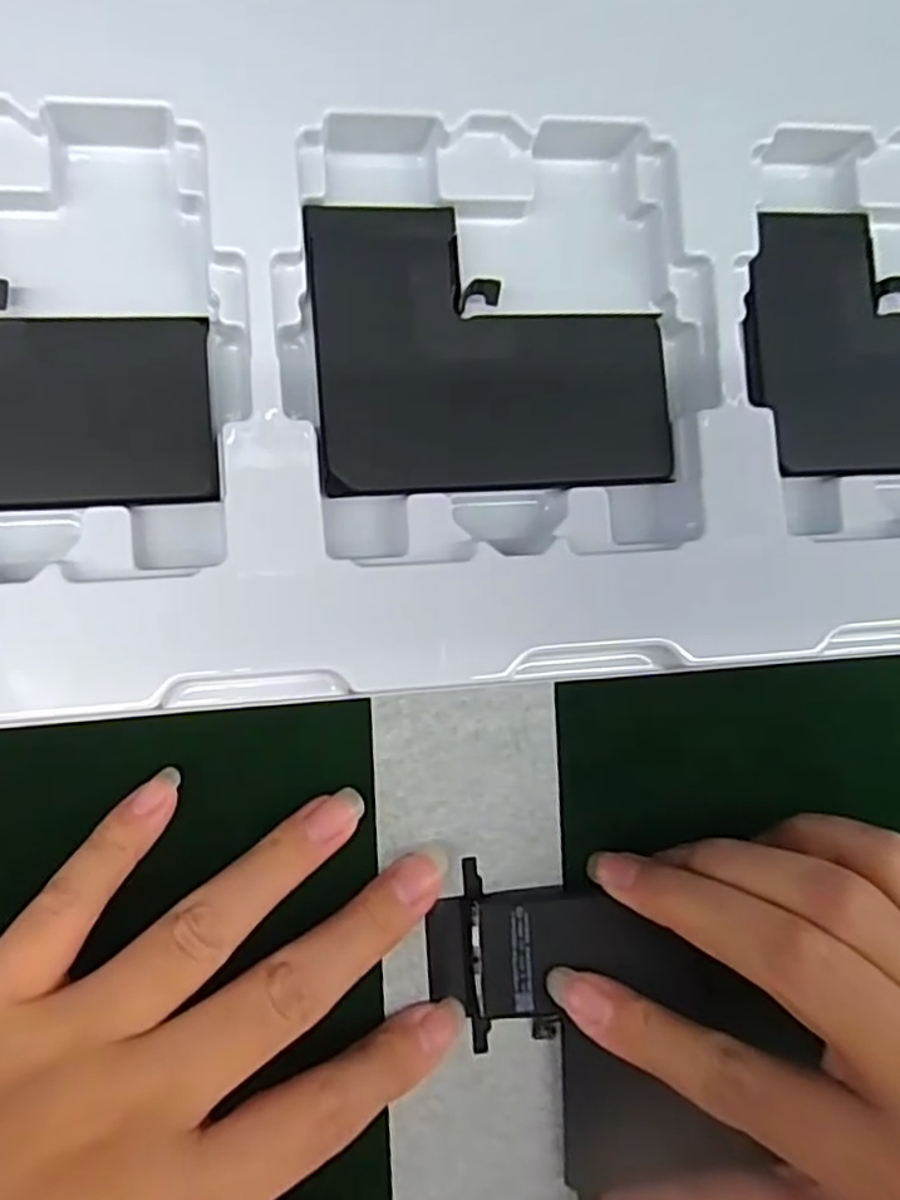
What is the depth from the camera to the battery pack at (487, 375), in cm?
16.0
